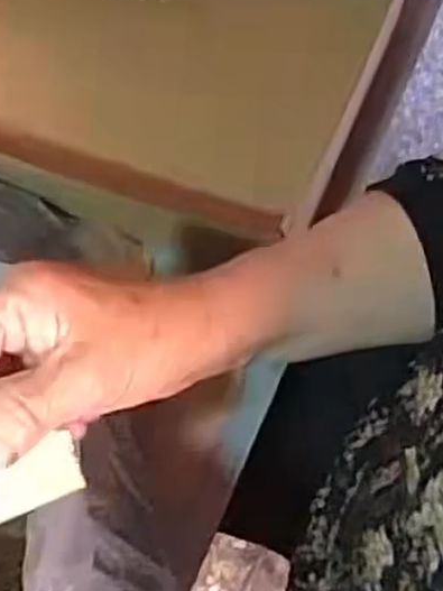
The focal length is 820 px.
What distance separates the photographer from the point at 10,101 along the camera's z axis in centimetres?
75.4

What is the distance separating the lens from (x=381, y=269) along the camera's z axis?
1.238 feet

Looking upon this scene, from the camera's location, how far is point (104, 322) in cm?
32.4

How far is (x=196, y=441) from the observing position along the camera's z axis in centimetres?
50.0

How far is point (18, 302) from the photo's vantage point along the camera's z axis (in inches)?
12.62

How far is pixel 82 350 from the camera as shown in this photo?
1.047 feet

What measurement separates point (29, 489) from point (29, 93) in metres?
0.51

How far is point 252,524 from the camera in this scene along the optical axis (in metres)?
0.61

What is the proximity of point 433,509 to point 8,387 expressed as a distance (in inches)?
6.40

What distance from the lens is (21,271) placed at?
0.34 meters

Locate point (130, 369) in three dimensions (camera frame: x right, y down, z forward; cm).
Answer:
(-3.4, 2.8, 32.4)

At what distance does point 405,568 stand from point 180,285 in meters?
0.14

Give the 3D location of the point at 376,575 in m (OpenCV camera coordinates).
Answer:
(0.063, 0.113, 0.344)

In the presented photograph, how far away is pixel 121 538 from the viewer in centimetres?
42.9

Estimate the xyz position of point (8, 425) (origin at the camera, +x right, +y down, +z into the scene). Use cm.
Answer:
(-7.8, 4.7, 31.6)

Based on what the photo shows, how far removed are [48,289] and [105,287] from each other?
0.02 m

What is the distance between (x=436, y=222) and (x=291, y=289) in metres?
0.08
